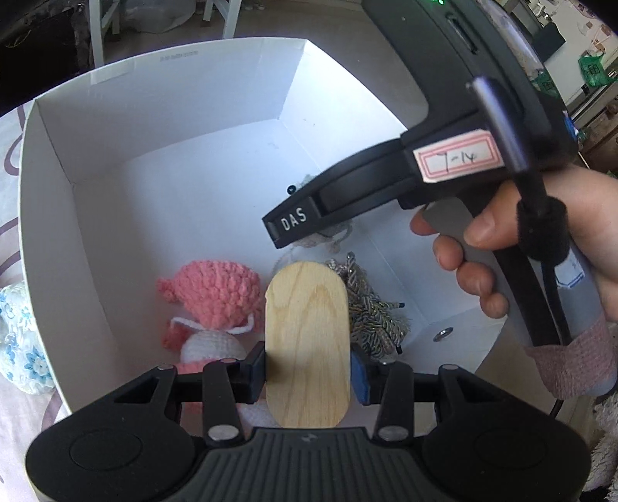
Q: As seen in the photo, which lies farther from the camera: point (258, 349) or point (378, 373)?
A: point (258, 349)
Q: Need depth of point (432, 345) from the camera.
A: 8.7 in
Q: Depth reading at point (472, 392)?
A: 3.1 in
